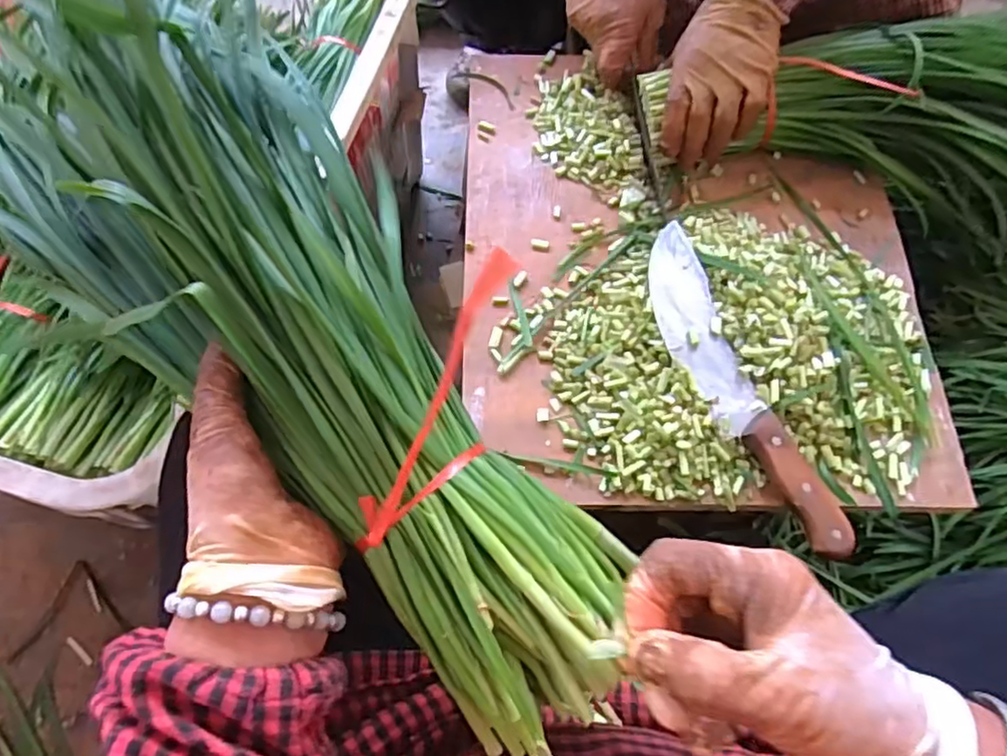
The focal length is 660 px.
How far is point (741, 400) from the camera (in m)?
0.536
